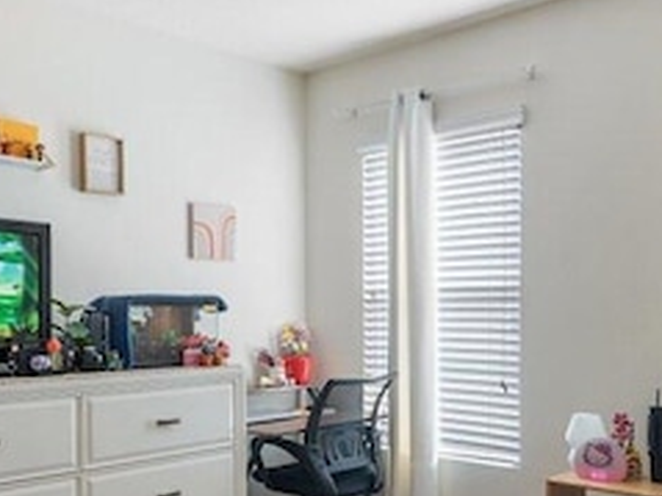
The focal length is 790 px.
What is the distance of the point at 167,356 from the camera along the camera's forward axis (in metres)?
3.42

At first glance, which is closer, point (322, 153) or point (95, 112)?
point (95, 112)

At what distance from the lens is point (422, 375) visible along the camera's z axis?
149 inches

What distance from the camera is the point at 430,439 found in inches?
148

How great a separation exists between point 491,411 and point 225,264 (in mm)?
1535

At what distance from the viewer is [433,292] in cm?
381

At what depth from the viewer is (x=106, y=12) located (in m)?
3.66

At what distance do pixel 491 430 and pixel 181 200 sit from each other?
73.7 inches

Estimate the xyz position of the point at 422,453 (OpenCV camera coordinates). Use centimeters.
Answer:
(45, 100, 373)

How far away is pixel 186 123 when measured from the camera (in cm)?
398

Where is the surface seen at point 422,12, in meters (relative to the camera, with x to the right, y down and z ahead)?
(0.43, -1.06, 3.63)

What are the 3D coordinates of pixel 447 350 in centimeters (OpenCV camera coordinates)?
(58, 51, 383)

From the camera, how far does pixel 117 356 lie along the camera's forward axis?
3.26 meters

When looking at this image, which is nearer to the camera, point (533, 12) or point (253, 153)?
point (533, 12)

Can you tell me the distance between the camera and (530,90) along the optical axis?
354 cm

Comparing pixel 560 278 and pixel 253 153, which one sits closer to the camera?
pixel 560 278

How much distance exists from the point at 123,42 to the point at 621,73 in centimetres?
222

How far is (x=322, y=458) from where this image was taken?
3.49 metres

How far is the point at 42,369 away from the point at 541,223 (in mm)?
2143

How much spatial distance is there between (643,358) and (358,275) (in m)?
1.60

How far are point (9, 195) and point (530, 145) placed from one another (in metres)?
2.24
